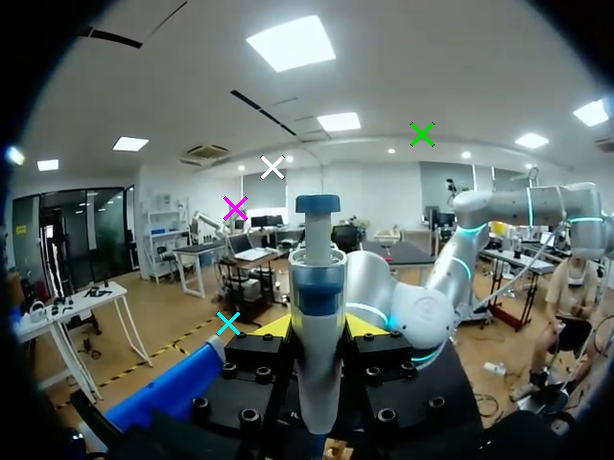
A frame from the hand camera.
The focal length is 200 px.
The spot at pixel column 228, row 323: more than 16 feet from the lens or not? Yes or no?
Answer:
no
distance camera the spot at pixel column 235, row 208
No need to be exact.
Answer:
Estimated at 20 feet.
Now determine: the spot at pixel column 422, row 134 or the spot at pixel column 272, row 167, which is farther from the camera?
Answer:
The spot at pixel column 272, row 167 is more distant.
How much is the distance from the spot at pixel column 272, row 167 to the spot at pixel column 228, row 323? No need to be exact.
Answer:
Looks like 15 feet.
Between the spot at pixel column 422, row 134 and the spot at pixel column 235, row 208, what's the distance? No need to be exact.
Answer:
About 18 feet apart.
